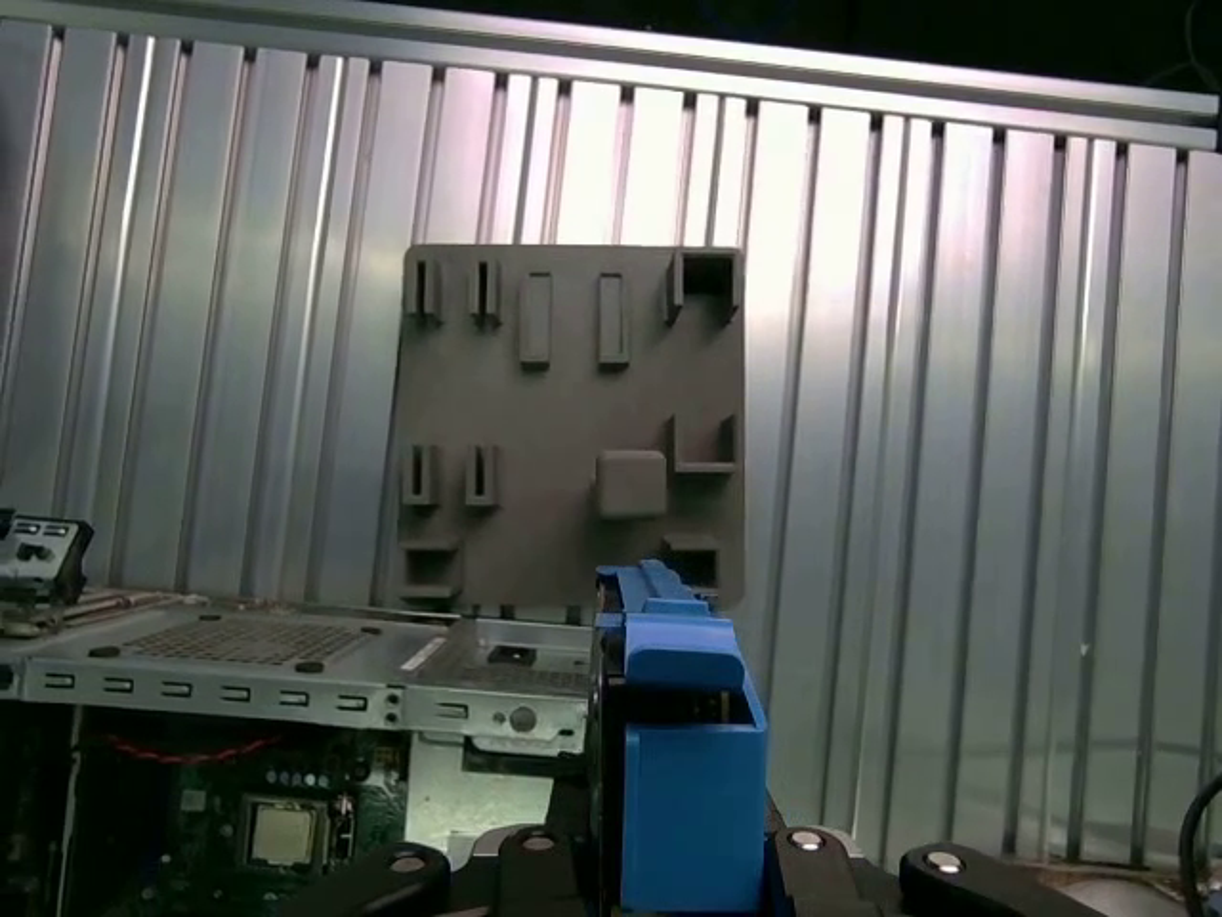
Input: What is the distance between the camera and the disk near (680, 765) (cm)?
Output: About 10.8cm
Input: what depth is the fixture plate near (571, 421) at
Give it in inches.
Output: About 17.9in
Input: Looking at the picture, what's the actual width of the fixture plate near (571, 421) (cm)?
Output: About 20.9cm
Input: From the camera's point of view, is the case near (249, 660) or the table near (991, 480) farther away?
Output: The table
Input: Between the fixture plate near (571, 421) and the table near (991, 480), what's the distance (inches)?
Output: About 10.4in
